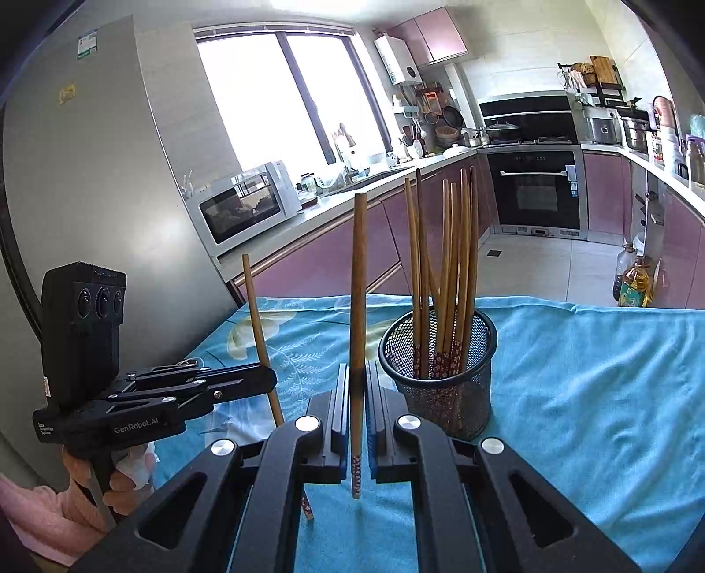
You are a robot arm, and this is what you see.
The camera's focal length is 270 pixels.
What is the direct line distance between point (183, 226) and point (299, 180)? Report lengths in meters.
about 1.148m

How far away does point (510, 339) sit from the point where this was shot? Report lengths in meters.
about 0.267m

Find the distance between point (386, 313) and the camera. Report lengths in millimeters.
about 391mm

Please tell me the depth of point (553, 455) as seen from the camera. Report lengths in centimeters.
about 14.6cm

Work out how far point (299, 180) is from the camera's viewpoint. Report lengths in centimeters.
about 150.5cm

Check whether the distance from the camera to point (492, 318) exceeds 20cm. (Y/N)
Y

